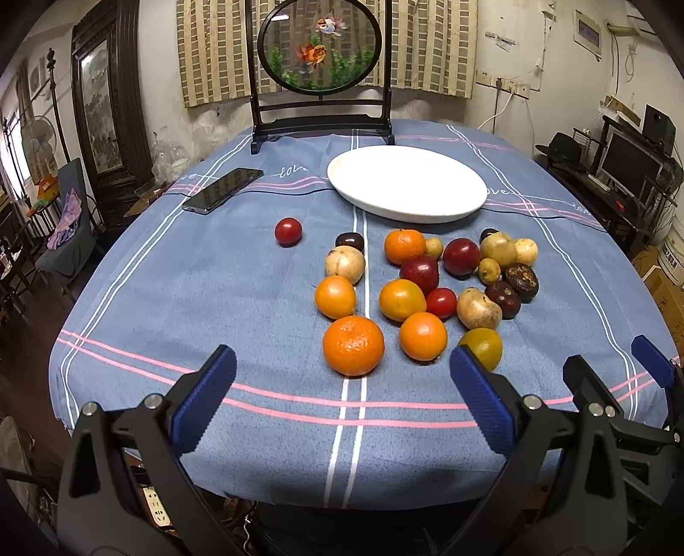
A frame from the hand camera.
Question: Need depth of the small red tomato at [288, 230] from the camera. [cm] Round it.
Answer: 30 cm

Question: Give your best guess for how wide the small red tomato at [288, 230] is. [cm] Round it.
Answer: 3 cm

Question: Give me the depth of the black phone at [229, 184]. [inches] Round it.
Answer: 17 in

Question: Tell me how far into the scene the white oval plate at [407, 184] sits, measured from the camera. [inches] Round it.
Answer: 16 in

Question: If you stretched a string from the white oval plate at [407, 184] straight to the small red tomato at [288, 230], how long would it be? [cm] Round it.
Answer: 23 cm

